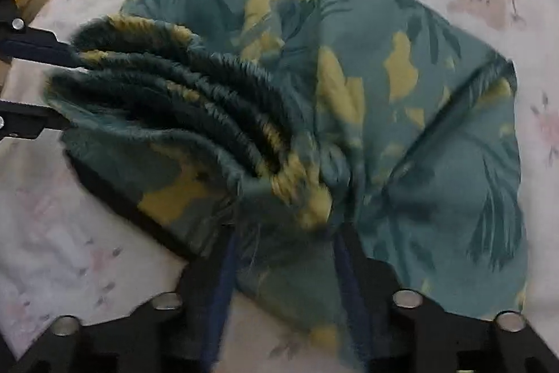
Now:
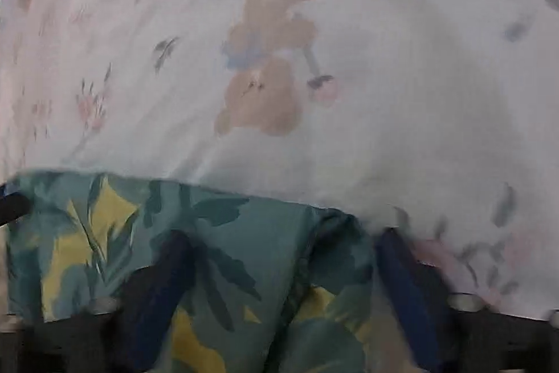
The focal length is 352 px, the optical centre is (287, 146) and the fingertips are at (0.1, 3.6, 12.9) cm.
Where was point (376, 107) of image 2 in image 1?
[543, 44]
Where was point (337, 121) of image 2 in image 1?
[523, 39]
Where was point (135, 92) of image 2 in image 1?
out of view
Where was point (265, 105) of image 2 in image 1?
[489, 12]
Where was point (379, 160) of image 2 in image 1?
[541, 66]
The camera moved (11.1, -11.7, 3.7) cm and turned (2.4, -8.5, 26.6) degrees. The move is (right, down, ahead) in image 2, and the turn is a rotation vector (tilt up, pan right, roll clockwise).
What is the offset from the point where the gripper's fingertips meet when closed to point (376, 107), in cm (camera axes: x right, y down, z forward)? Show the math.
Match in image 1: (543, 44)
Lens distortion: too large to triangulate
Depth by eye ≈ 11.7 cm
Right of the camera = (x − centre x) × depth / focal length = (376 − 287) × 11.7 / 352 = 3.0 cm
Down from the camera = (y − centre y) × depth / focal length = (107 − 146) × 11.7 / 352 = -1.3 cm
From the fingertips = (right, down, depth) − fingertips = (3.0, -1.3, 11.7) − (0.1, 3.6, 12.9) = (2.9, -4.9, -1.2) cm
Between the fingers? no
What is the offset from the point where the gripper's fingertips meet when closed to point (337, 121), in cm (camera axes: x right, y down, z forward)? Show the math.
Match in image 1: (523, 39)
Lens distortion: too large to triangulate
Depth by eye ≈ 12.4 cm
Right of the camera = (x − centre x) × depth / focal length = (337 − 287) × 12.4 / 352 = 1.8 cm
Down from the camera = (y − centre y) × depth / focal length = (121 − 146) × 12.4 / 352 = -0.9 cm
From the fingertips = (right, down, depth) − fingertips = (1.8, -0.9, 12.4) − (0.1, 3.6, 12.9) = (1.7, -4.5, -0.5) cm
Between the fingers? no
